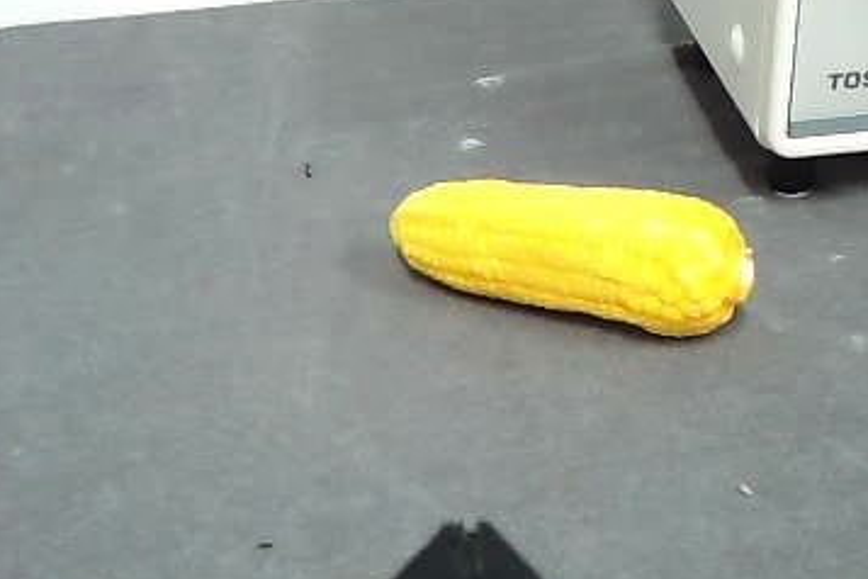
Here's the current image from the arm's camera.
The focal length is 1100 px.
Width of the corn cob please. 0.041 meters
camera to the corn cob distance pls 0.344 meters
